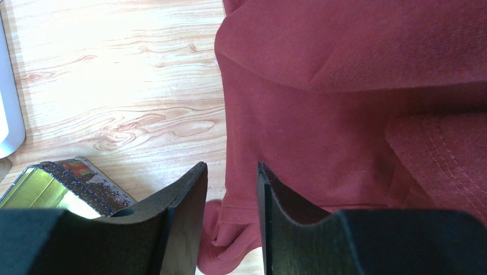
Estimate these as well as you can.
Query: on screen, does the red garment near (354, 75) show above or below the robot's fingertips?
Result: above
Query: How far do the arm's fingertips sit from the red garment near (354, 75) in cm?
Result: 8.3
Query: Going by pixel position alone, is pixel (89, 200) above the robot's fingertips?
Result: no
